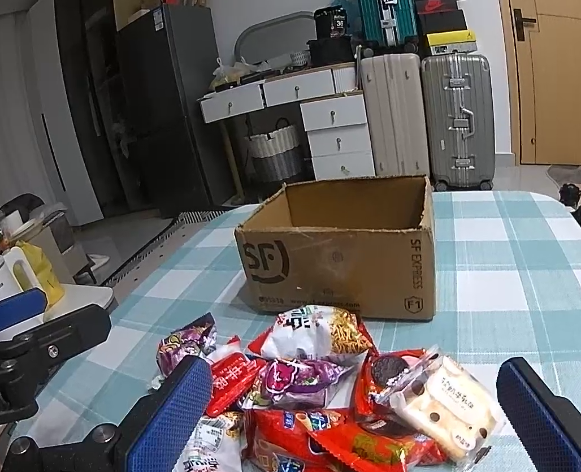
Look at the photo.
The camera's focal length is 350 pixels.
What is the true 3D distance from pixel [406, 459] to pixel [546, 356]? Say it as you would aloud.
Seventeen centimetres
Between pixel [131, 302] and pixel [272, 183], how much farther out is the latter? Say it as you would aloud.
One hundred sixty centimetres
How much extra distance from the camera does pixel [546, 356] have compared with pixel [406, 459]? Say it as you would aloud.
Six centimetres
Between pixel [569, 38] and pixel [272, 183], what's the distance? Say it as you would aloud.
Two hundred eighteen centimetres
Estimate how far pixel [131, 302] lies from pixel [276, 419] in the physical scene. Say it as you would aloud.
Thirty-nine centimetres
